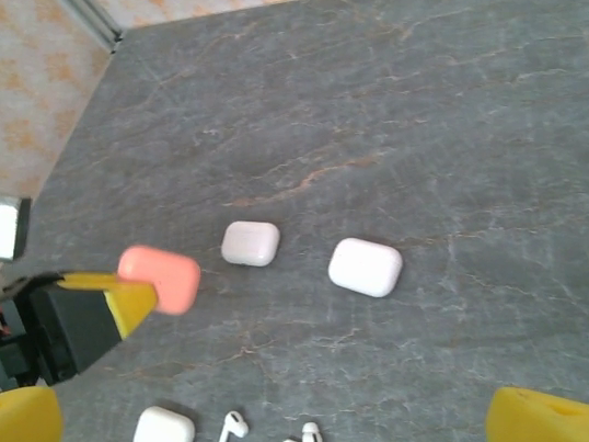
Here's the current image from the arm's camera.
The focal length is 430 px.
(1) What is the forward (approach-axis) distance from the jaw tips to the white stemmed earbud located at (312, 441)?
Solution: Approx. 0.162 m
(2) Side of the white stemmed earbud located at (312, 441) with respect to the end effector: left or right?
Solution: Right
